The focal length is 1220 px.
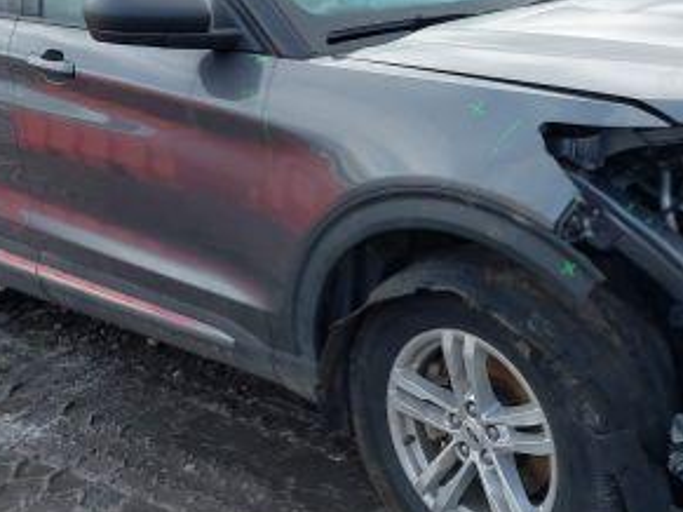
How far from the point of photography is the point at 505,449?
291 cm

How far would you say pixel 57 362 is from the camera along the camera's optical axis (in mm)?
4921

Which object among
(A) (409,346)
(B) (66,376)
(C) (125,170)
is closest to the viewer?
(A) (409,346)

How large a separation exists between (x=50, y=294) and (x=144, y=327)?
0.57 meters

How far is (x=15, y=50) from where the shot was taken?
4.12 metres

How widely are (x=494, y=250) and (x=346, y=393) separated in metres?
0.73

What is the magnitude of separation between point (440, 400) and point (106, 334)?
2449 millimetres

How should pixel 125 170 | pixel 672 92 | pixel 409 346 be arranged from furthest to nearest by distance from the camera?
pixel 125 170 → pixel 409 346 → pixel 672 92

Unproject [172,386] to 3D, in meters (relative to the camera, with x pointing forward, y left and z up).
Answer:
(4.56, 0.61, -0.48)

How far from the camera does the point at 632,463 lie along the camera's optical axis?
101 inches

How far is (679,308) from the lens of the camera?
8.46 feet

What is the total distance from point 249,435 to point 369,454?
0.94 m

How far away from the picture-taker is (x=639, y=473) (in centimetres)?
258

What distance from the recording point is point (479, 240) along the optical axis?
2727 mm

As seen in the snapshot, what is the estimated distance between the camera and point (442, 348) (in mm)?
2971

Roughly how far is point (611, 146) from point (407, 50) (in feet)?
2.44

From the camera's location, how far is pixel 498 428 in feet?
9.52

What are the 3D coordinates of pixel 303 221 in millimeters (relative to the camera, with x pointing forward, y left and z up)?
(3158, 94, 88)

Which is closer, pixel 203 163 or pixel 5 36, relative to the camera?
pixel 203 163

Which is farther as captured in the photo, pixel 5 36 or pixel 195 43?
pixel 5 36

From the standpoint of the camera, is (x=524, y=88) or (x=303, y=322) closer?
(x=524, y=88)

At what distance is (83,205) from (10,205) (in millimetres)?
493

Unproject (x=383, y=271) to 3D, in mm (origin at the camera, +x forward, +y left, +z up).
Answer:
(3151, -110, -39)
